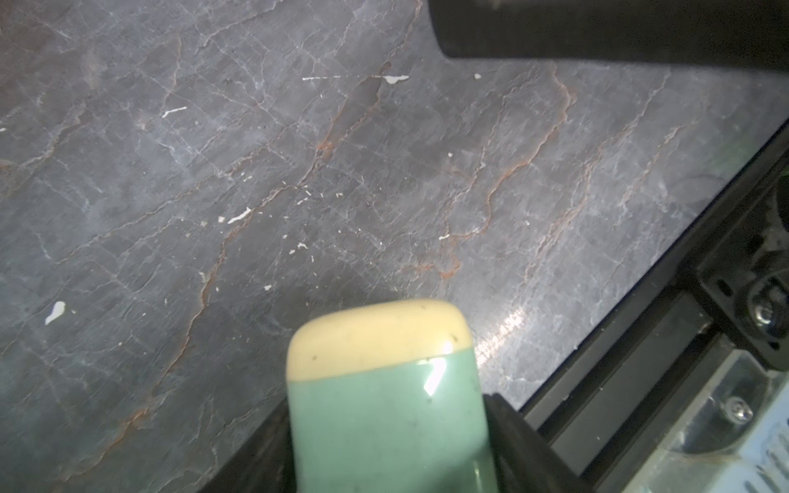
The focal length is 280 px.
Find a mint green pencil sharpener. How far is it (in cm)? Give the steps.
Pixel: (390, 425)
Edges: (290, 413), (481, 393)
Size in pixels = √((481 − 290)² + (413 − 393)²) = 192 px
Physical size ≈ 5.1 cm
Distance = focal length × physical size / size in pixels = 280 × 5.1 / 192 = 7.4 cm
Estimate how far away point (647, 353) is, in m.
0.159
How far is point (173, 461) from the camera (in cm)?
13.2
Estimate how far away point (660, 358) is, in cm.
15.9
